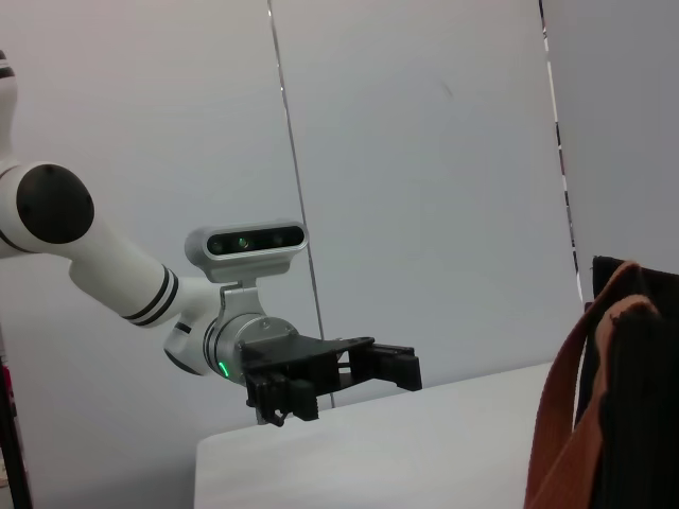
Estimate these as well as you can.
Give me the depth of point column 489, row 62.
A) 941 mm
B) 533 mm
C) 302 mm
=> A
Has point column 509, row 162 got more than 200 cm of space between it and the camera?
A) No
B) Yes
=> A
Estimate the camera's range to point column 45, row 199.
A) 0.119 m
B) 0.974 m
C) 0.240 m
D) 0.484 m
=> D
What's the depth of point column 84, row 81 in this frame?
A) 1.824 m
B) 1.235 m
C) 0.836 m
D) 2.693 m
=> C
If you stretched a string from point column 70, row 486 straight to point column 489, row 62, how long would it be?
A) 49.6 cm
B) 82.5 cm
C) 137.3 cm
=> B
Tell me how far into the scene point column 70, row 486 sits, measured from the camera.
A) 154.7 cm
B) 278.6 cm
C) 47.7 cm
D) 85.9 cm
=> D
